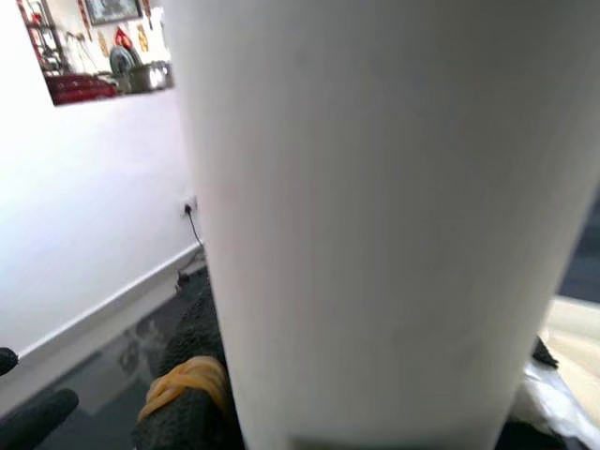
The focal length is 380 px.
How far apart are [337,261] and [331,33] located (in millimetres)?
29

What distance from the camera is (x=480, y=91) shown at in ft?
0.148

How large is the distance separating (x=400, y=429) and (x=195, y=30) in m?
0.068

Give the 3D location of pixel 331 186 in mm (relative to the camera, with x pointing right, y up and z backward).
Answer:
(4, 5, -50)

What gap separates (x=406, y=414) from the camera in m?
0.061

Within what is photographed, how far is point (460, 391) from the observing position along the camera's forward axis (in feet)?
0.199

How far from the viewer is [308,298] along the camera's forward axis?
5.6 centimetres

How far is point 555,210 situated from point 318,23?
1.61 inches

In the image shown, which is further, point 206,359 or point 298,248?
point 206,359

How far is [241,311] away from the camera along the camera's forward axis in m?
0.063

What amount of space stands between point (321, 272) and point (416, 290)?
1.3 cm

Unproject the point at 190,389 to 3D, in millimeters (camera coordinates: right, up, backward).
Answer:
(-20, -31, -70)

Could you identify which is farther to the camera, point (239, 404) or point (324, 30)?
point (239, 404)

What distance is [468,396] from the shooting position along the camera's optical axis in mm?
62

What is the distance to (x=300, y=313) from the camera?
5.7cm

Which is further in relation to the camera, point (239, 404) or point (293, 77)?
point (239, 404)

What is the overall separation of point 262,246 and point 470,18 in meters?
0.039

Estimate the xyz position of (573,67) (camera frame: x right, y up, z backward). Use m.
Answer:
(0.033, 0.019, -0.046)

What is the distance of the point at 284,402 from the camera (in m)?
0.064

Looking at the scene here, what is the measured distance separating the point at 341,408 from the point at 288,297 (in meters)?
0.021

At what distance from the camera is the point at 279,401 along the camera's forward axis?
0.064m
